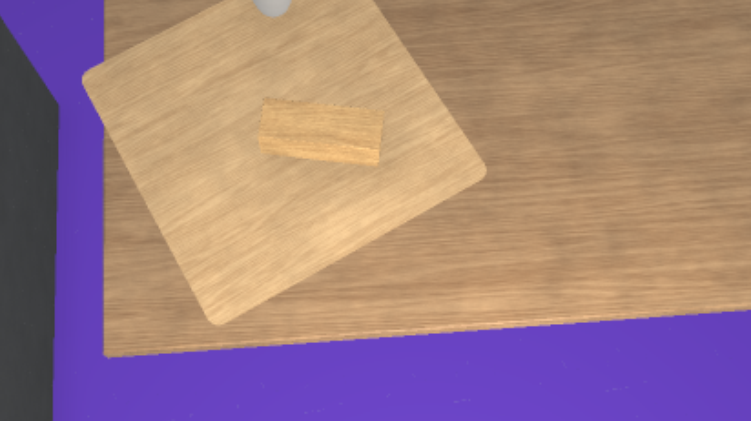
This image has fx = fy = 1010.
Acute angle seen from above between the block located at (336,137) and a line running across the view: 7°
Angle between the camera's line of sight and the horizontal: 72°
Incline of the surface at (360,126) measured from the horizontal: 0°
